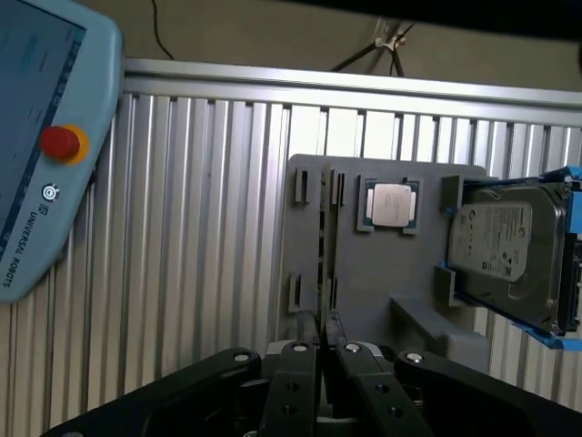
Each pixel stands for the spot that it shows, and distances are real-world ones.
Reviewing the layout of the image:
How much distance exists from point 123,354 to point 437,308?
342 millimetres

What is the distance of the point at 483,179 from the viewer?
0.319 metres

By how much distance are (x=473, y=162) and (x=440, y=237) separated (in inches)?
3.47

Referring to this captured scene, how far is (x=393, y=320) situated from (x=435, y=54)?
1.040 m

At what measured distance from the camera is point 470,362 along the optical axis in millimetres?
239

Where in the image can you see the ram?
(324, 299)

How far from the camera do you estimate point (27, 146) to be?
328mm

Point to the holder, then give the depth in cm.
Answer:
(363,274), 37.5 cm

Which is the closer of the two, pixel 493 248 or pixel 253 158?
pixel 493 248

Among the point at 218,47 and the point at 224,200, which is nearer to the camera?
the point at 224,200

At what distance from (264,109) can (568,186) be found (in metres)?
0.271

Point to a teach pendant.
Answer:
[45,137]

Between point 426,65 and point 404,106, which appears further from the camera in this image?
point 426,65

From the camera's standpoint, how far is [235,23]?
1.151 meters

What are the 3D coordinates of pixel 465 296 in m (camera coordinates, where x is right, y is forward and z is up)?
(0.164, 0.334, -0.069)

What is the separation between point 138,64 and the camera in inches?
14.50

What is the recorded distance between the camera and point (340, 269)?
0.375 metres

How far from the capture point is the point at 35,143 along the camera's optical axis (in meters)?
0.328

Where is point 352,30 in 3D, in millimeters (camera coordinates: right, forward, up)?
(201, 1150, 622)

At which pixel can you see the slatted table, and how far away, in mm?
(199, 228), 380 mm

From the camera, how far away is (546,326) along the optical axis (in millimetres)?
236
